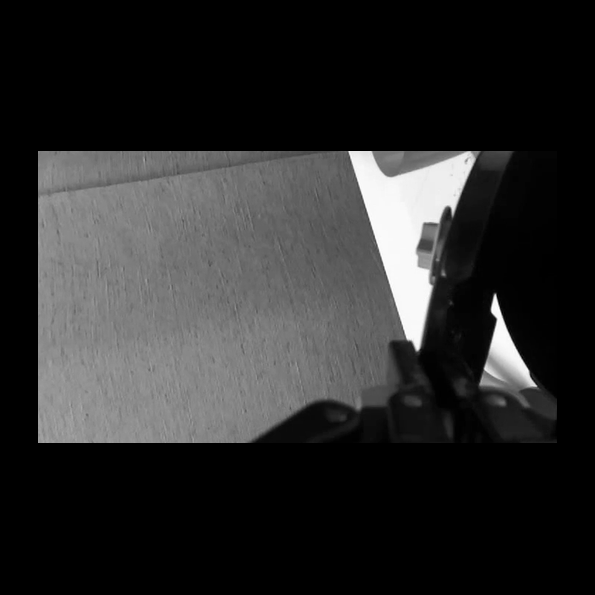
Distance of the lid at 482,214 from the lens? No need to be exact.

Maybe 150 millimeters.

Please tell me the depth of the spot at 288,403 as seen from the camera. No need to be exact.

Roughly 886 millimeters.

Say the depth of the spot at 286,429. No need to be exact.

It's roughly 115 millimeters from the lens.

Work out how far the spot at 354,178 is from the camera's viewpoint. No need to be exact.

Estimated at 1052 millimeters.

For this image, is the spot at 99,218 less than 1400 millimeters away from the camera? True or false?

True

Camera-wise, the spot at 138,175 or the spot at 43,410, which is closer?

The spot at 43,410, it seems.

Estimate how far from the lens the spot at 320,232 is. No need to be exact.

About 1004 millimeters.

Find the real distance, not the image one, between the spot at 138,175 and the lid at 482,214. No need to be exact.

About 973 millimeters, straight-line.

